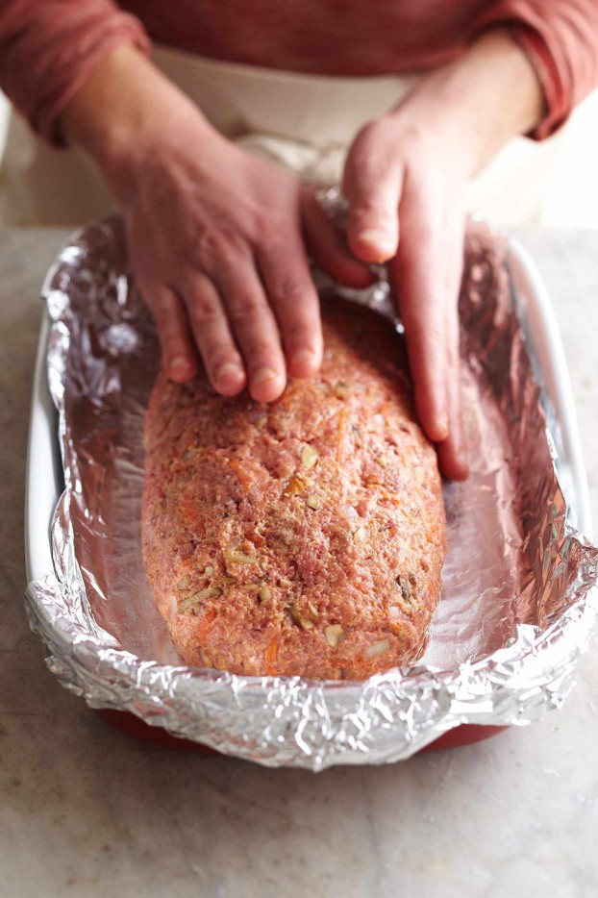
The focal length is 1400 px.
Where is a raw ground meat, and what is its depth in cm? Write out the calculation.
Location: (298, 515)
Opposite edges: (261, 674), (344, 302)
Span in the image = sqrt((344 - 261)^2 + (674 - 302)^2) = 381 px
True span: about 15.5 cm
Depth = focal length * true span / span in the image = 1400 * 15.5 / 381 = 57.0 cm
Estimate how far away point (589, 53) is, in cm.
70.4
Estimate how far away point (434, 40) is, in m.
0.75
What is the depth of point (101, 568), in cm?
60.0
